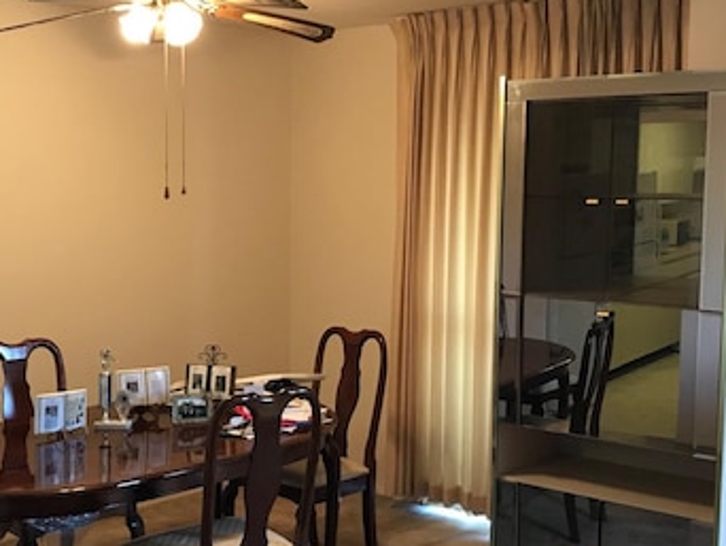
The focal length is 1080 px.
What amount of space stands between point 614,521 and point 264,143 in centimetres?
288

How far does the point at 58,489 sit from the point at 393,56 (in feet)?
9.91

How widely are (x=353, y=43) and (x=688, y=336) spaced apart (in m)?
2.64

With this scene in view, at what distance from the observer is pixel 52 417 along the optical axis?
11.8 ft

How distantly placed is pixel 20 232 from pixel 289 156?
166 centimetres

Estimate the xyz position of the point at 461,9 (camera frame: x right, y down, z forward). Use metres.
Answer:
(0.44, -1.18, 4.88)

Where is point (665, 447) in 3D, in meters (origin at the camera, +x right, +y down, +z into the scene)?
(1.00, 0.58, 3.59)

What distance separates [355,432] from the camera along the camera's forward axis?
5.66 m

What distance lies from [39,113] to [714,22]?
279 centimetres

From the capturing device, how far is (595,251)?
376 cm

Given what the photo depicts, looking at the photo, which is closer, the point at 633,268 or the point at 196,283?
the point at 633,268

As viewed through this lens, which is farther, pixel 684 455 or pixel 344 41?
pixel 344 41

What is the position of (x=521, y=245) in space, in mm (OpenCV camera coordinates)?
(557, -97, 3833)

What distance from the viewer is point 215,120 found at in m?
5.42

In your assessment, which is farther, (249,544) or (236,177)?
(236,177)

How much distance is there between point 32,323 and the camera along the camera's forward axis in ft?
15.5

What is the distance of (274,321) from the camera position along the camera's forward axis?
5.83 m

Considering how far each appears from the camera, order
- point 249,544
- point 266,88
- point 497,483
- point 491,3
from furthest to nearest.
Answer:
point 266,88, point 491,3, point 497,483, point 249,544

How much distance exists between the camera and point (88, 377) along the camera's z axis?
4923 mm

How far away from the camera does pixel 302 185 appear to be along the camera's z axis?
5.79m

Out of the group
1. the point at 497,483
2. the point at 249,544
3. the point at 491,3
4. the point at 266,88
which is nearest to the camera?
the point at 249,544

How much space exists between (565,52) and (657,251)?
1274 mm

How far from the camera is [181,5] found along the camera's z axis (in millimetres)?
3548
